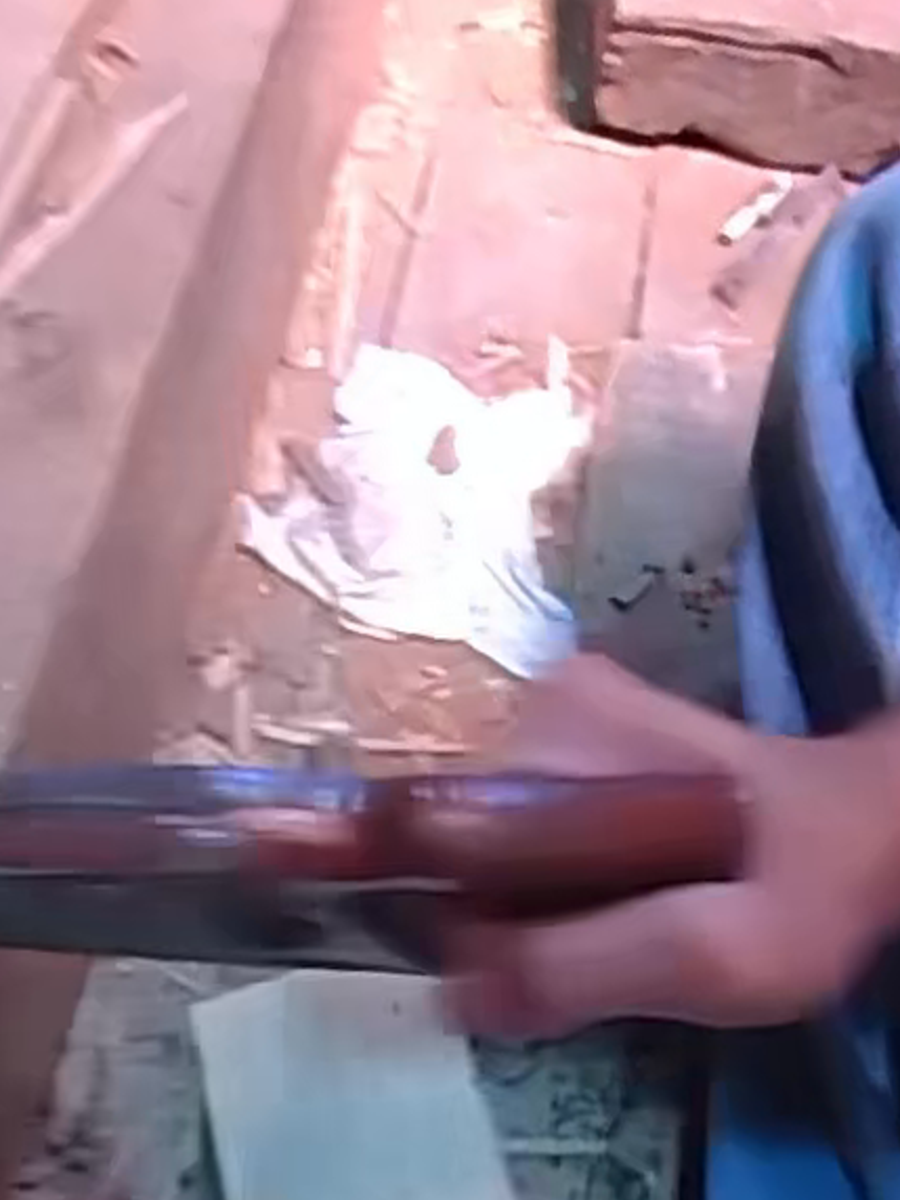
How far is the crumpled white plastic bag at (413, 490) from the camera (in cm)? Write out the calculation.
Endpoints: (240, 499), (550, 497)
True size ≈ 13.0 cm
Apparent size = √((550 − 240)² + (499 − 497)²) = 310 px
Focal length ≈ 1450 px
Depth = focal length × true size / apparent size = 1450 × 13.0 / 310 = 60.8 cm
